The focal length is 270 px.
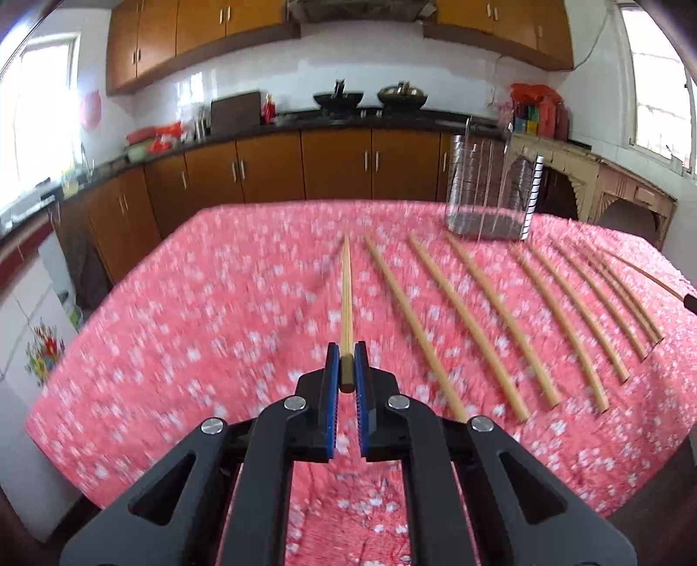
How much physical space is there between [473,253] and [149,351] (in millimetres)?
360

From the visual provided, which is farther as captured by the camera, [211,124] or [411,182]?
[211,124]

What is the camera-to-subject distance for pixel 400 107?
1.312 m

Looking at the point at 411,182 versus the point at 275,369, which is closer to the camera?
the point at 275,369

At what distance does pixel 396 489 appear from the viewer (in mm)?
106

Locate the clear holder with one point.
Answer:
(490,192)

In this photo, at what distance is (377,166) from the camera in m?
1.314

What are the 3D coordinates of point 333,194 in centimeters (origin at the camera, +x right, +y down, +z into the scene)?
(-7.9, -48.3, 142.0)

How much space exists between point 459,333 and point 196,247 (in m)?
0.340

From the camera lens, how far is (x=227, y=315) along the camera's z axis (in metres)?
0.220

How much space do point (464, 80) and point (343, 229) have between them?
1.914 metres

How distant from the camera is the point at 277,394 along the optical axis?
0.157 metres

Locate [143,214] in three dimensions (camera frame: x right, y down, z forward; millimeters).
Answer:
(-1345, -451, 1348)

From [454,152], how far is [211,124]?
6.467ft

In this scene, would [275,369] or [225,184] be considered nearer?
[275,369]

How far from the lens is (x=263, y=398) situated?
0.154 m

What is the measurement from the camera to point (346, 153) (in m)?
1.278

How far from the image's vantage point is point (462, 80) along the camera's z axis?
1.386m
